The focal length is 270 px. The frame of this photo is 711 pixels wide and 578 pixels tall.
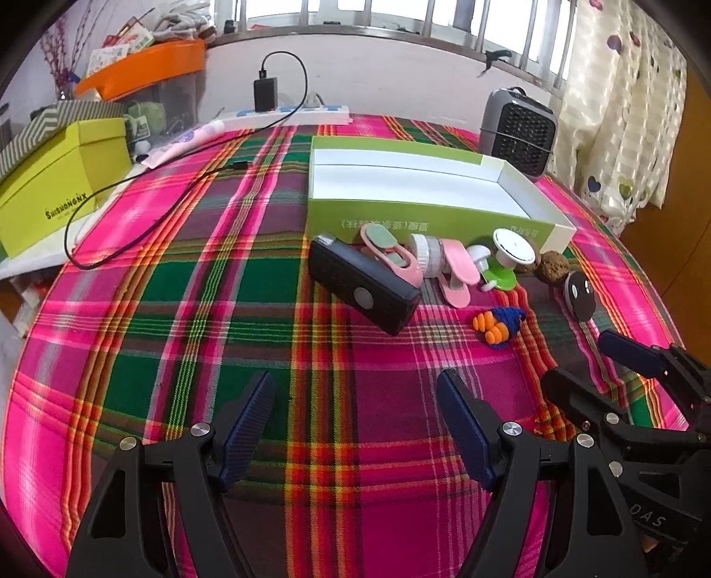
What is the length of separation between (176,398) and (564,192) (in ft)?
1.911

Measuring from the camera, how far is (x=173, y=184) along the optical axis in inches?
9.54

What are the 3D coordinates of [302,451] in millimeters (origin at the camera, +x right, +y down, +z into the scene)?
(-22, 63, 103)

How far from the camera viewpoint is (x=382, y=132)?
15.47 inches

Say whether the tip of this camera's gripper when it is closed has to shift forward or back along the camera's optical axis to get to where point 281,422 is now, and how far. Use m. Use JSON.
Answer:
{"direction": "back", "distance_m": 0.020}

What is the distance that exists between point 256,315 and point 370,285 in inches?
2.57

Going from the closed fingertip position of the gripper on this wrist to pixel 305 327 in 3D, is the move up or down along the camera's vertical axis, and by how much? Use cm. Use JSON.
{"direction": "up", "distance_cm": 2.1}

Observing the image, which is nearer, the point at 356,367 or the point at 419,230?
the point at 356,367

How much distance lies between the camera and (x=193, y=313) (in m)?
0.142

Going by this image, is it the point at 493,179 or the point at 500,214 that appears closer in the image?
the point at 500,214

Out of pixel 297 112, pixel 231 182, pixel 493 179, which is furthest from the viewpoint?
pixel 297 112

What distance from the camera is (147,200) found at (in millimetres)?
223

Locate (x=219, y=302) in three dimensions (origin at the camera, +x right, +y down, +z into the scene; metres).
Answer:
(-0.081, 0.000, 0.148)

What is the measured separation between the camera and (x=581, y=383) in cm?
9.0

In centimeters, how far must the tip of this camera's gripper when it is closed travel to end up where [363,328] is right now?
2.6

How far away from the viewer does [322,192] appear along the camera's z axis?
0.230 meters

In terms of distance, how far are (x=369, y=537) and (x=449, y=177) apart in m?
0.329

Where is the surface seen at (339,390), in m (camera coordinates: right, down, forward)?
(-0.007, 0.041, 0.122)

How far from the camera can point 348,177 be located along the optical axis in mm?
254

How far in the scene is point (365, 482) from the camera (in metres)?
0.096

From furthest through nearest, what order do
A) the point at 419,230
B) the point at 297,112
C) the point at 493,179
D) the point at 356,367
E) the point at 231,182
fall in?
the point at 297,112 > the point at 493,179 > the point at 231,182 > the point at 419,230 > the point at 356,367

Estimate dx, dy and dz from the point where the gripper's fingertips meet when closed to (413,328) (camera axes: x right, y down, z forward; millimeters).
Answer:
(32, -20, 17)

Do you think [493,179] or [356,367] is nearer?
[356,367]

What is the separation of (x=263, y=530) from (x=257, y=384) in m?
0.064

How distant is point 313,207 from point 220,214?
0.328 feet

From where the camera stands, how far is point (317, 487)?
92mm

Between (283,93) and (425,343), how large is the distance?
63.2cm
